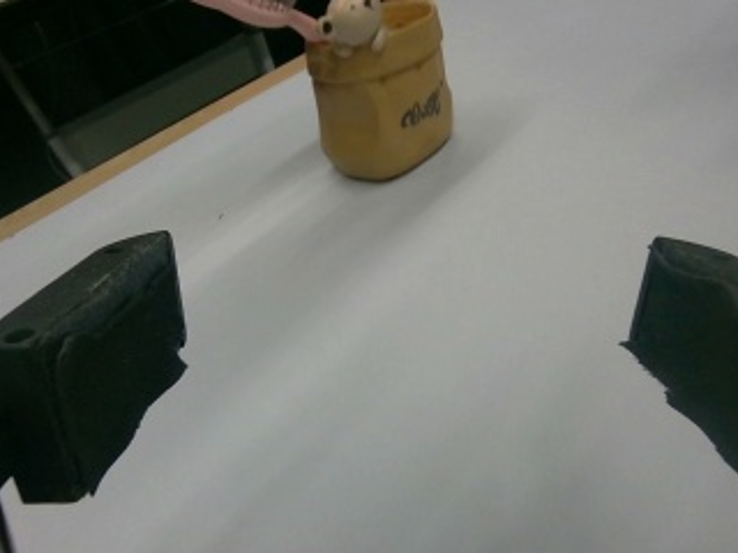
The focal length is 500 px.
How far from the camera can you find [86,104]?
1.546m

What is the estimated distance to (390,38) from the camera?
0.252 metres

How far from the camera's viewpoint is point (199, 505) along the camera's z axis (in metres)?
0.170

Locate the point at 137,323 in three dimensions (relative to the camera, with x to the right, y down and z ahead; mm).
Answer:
(-37, 8, 80)

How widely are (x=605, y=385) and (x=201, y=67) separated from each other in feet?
6.019

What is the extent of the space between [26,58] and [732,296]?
1759 mm

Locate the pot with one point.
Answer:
[381,97]

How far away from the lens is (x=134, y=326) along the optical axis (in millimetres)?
79

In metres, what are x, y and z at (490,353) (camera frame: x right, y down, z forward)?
(0.046, 0.029, 0.190)

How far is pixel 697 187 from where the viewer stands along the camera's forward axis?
232mm

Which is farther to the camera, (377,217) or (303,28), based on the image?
(377,217)

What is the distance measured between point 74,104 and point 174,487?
5.529ft

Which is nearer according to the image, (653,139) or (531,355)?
(531,355)

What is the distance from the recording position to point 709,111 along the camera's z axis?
0.903 feet

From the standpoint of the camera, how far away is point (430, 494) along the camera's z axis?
6.11 inches

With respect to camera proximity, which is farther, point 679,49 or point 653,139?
point 679,49

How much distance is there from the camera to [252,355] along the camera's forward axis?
217 mm

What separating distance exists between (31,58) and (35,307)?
171.5 cm
